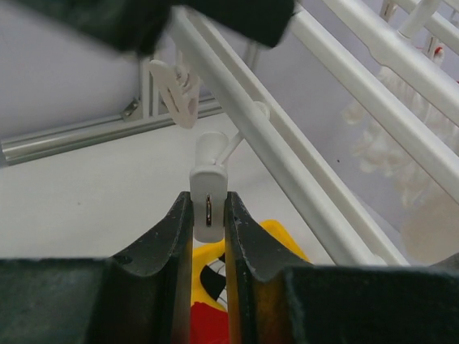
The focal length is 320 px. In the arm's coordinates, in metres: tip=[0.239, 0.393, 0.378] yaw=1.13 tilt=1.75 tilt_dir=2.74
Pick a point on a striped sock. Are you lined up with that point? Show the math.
Striped sock: pixel (217, 280)
Going straight down, the gripper lands at: (211, 199)
Error right in the image: about 0.074 m
Error up in the image: about 0.154 m, after correcting for the viewing angle (in raw pixels, the point is below the landing spot)
Image right, in the arm's axes = (cos(yaw), sin(yaw)) = (cos(1.13), sin(1.13)) = (0.427, 0.904)
Image up, in the arm's axes = (-sin(yaw), cos(yaw)) = (-0.904, 0.427)
Move = error right * image right + error up * image up = 0.074 * (0.427, 0.904) + 0.154 * (-0.904, 0.427) = (-0.108, 0.133) m
New position = tip + move = (0.239, 0.393) + (-0.108, 0.133) = (0.131, 0.526) m
Length of the move = sqrt((-0.108)^2 + 0.133^2) = 0.171 m
Lined up (within 0.02 m)? 0.171 >= 0.02, so no
